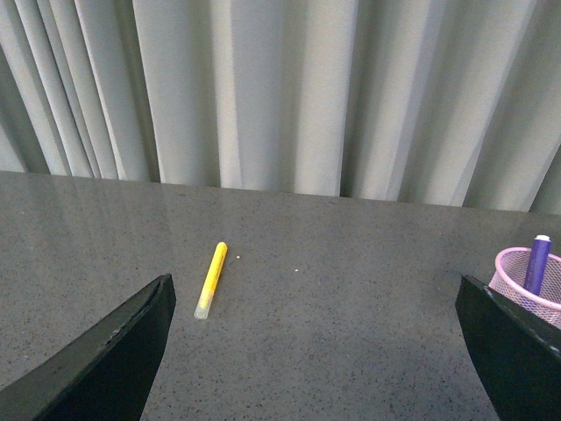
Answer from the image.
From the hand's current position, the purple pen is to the right.
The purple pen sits 36.9 centimeters from the camera.
